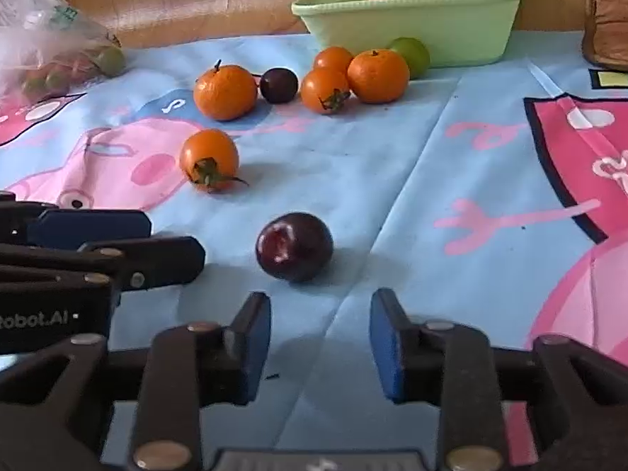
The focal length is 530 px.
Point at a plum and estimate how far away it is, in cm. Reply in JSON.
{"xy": [296, 246], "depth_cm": 17.8}
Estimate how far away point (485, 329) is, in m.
0.151
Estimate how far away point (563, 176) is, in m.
0.208
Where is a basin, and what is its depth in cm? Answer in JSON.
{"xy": [473, 30], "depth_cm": 33.2}
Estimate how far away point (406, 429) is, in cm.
12.8
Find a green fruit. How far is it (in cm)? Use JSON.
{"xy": [413, 53], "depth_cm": 33.1}
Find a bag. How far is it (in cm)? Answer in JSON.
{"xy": [13, 37], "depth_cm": 47.5}
